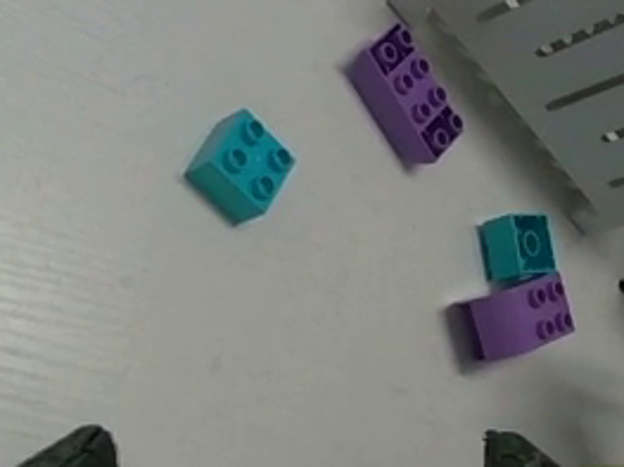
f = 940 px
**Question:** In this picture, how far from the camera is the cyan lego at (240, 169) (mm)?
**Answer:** 366

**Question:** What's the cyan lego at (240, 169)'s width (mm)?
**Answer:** 37

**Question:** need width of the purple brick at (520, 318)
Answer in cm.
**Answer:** 3.1

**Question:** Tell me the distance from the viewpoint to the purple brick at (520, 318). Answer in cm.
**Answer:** 44.7

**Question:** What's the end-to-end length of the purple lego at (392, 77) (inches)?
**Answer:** 2.4

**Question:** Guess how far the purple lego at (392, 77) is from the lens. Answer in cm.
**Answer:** 43.7

